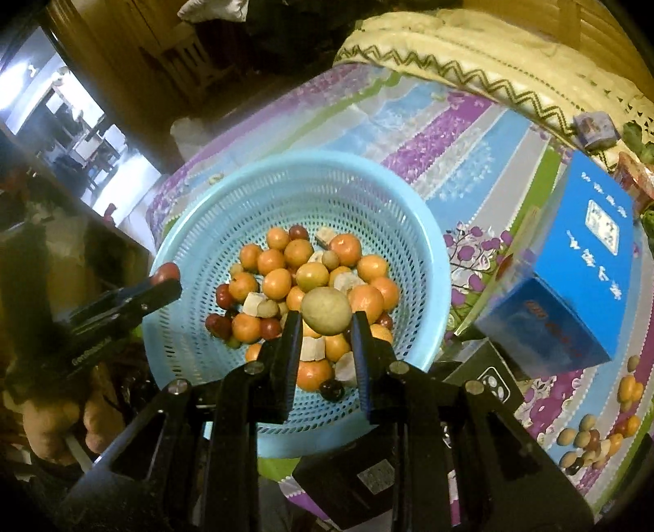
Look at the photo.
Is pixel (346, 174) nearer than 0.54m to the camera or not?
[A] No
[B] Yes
[B] Yes
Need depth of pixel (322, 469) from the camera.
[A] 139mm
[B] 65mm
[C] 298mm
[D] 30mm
[A] 139mm
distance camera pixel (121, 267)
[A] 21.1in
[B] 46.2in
[B] 46.2in
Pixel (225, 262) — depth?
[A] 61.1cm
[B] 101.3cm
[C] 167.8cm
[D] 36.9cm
[D] 36.9cm
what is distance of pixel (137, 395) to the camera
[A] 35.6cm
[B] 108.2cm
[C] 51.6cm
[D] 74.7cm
[C] 51.6cm
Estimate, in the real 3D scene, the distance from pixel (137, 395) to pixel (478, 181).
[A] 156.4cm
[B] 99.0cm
[B] 99.0cm
